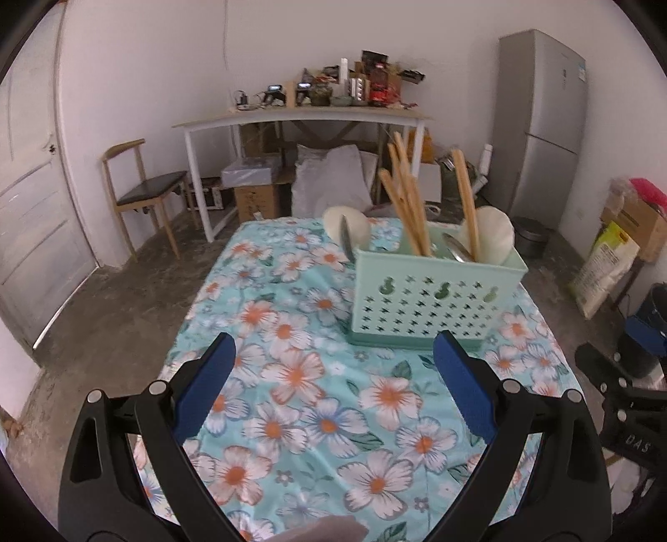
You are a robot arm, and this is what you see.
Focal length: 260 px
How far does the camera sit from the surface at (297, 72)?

~5.7 ft.

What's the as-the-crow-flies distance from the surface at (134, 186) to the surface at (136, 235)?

~1.1 ft.

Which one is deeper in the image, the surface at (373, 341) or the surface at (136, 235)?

The surface at (136, 235).

